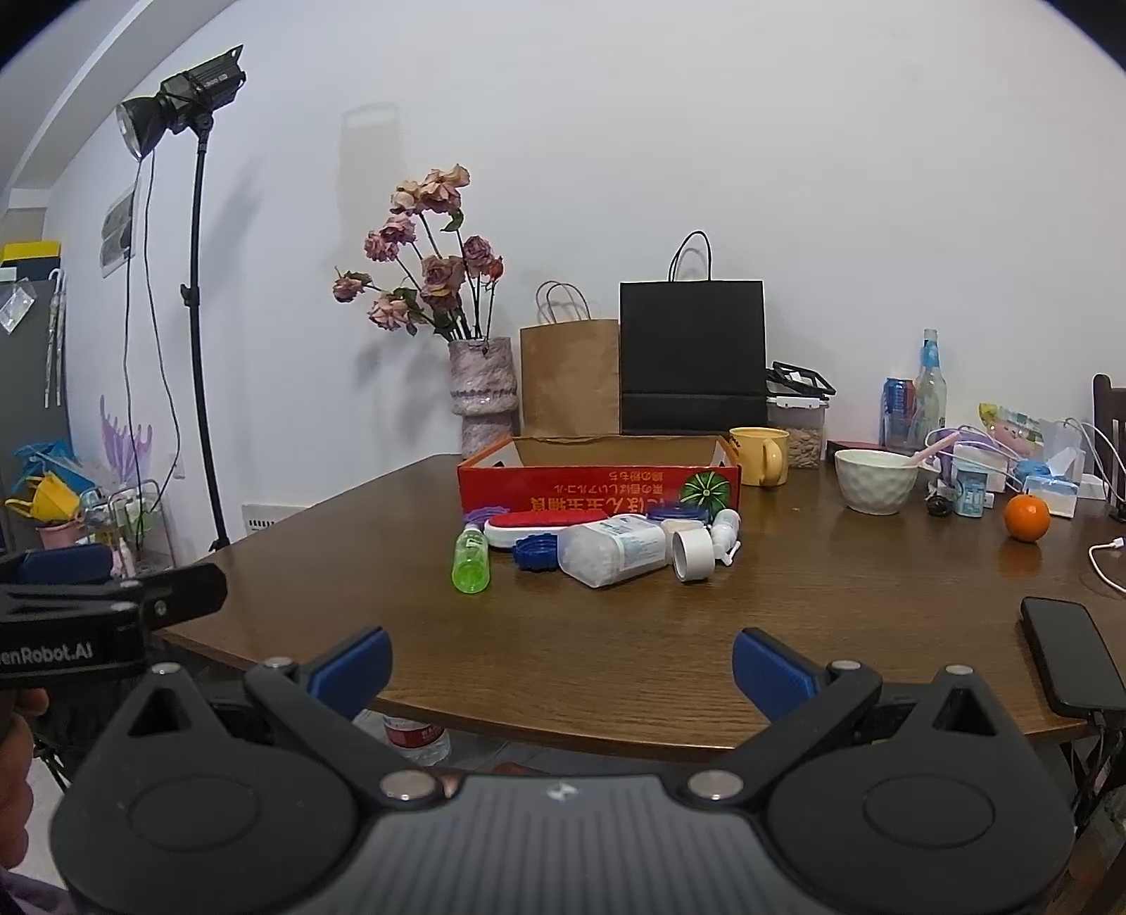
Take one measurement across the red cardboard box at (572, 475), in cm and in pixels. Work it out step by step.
Real size ≈ 32.6 cm
Edge pixels: (458, 475), (738, 475)
Size in pixels = 738 - 458 = 280 px
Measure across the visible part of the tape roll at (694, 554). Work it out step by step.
Real size ≈ 4.4 cm
Edge pixels: (690, 529), (696, 580)
Size in pixels = √((696 - 690)² + (580 - 529)²) = 51 px
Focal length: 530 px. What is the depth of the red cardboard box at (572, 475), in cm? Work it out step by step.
Distance = focal length × real size / size in pixels = 530 × 32.6 / 280 = 61.7 cm
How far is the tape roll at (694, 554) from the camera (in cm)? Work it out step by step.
Distance = focal length × real size / size in pixels = 530 × 4.4 / 51 = 45.7 cm
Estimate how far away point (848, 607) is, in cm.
37.6
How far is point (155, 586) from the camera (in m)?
0.13
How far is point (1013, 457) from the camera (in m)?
0.55
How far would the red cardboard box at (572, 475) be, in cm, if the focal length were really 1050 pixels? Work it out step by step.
Distance = focal length × real size / size in pixels = 1050 × 32.6 / 280 = 122.2 cm
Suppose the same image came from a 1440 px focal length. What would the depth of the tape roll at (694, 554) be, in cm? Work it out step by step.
Distance = focal length × real size / size in pixels = 1440 × 4.4 / 51 = 124.2 cm
